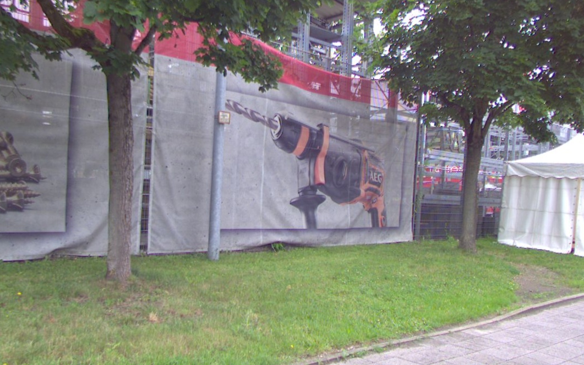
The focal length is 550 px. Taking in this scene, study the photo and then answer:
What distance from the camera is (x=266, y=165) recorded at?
436 inches

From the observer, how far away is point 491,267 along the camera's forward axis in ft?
33.1

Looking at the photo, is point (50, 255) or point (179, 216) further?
point (179, 216)

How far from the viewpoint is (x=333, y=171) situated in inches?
493

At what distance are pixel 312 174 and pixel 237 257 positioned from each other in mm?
3004

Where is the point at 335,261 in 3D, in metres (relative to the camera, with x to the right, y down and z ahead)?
(0.75, 1.34, 9.66)

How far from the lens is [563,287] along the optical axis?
904cm

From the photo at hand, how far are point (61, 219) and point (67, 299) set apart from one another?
2.80 m

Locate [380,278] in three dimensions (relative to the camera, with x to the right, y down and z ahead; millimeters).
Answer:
(1348, 1429, 8510)

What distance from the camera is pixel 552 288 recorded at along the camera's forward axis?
9.04 meters

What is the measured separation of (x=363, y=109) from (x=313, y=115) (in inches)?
63.5

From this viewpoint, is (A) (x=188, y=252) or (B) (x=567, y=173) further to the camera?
(B) (x=567, y=173)

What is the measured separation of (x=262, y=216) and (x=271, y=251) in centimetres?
73

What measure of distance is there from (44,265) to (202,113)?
12.9ft

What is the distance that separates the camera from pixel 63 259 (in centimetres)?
793

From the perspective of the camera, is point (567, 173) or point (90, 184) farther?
point (567, 173)

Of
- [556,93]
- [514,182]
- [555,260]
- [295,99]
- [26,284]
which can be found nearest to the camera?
[26,284]

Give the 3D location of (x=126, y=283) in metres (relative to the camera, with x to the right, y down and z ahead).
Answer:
(-2.01, 1.17, 6.41)

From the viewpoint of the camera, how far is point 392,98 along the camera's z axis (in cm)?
1380

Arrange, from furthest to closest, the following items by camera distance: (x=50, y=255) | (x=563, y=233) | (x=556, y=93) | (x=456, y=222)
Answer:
(x=456, y=222), (x=563, y=233), (x=556, y=93), (x=50, y=255)

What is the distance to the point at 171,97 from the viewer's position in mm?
9489

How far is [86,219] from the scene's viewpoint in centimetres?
842

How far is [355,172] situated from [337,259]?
335 centimetres
